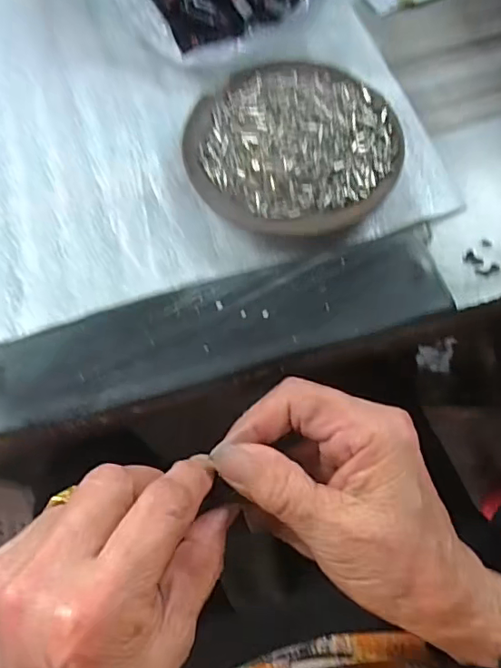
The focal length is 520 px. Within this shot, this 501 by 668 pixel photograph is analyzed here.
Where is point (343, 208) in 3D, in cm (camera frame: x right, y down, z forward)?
(4.8, -6.5, 26.9)

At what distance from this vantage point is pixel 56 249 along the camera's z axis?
0.274 m

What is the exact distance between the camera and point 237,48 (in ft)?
0.998

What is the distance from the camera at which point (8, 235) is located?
0.909ft

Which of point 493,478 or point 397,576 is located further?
point 493,478

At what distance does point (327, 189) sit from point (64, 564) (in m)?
0.205

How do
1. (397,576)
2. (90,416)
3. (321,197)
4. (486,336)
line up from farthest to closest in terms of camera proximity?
(486,336) > (321,197) > (90,416) > (397,576)

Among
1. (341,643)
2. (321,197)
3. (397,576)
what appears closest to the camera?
(397,576)

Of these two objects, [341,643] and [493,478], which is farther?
[493,478]

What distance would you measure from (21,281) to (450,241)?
0.225 metres

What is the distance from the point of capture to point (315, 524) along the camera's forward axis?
0.193 metres

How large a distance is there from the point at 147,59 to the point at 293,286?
177mm

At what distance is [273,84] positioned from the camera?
0.927 ft

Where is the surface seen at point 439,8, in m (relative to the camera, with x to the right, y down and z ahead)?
(0.124, -0.213, 0.340)

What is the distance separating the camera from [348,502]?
0.645ft

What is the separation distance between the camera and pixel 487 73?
320mm

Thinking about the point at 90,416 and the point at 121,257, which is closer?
the point at 90,416

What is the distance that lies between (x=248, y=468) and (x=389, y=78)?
0.816ft

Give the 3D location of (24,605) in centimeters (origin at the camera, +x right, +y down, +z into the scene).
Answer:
(-6.7, 8.1, 15.4)

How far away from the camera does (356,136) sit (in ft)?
0.897

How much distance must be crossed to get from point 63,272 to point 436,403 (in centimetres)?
80.9

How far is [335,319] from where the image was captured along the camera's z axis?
0.251 meters

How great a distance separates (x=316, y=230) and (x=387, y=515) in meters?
0.146
